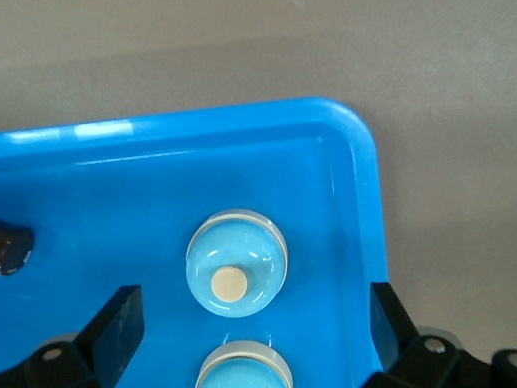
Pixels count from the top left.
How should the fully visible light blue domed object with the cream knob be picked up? Grip it gently by its knob or sides
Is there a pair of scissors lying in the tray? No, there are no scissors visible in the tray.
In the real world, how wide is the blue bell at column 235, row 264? 6 cm
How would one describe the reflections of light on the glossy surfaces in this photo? Small, bright white highlights
